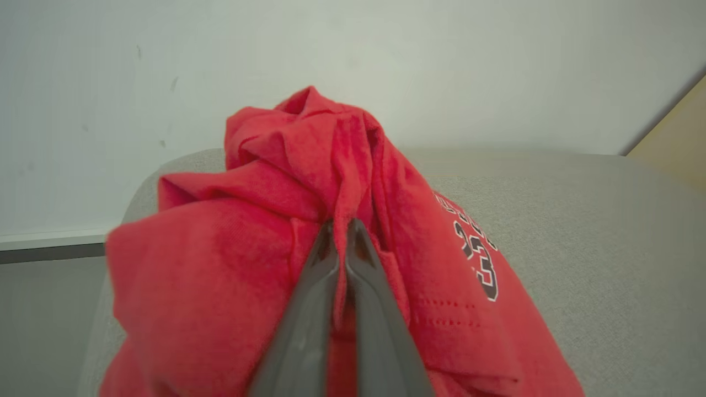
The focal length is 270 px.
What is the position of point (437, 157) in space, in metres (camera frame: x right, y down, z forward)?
(0.095, -0.071, 0.297)

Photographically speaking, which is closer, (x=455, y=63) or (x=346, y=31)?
(x=346, y=31)

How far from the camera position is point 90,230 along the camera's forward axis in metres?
0.459

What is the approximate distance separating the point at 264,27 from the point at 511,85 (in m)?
0.414

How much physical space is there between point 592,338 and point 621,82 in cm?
63.8

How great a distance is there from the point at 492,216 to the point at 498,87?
0.349m

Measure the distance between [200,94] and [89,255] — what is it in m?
0.377

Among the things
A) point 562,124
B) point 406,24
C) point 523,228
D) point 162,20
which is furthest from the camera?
point 562,124

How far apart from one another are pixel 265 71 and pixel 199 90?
91 mm

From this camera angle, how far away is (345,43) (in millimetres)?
357

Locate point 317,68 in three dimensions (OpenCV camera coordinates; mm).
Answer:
(-48, -214, 371)

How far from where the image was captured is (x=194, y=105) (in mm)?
366

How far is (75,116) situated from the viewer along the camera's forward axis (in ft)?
1.095

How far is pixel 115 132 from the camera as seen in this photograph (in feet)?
1.189

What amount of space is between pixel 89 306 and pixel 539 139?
91.6 centimetres

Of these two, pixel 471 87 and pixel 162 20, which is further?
pixel 471 87

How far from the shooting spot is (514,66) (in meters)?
0.437

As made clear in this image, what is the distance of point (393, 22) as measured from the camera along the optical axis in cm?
35.1

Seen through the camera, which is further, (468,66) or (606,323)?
(468,66)

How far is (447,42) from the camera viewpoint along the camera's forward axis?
385mm

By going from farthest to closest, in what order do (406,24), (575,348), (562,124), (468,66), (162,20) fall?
(562,124) > (468,66) > (406,24) > (162,20) > (575,348)

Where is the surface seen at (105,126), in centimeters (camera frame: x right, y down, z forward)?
(-34.1, -13.0, 35.3)

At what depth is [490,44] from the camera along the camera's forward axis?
1.313 feet
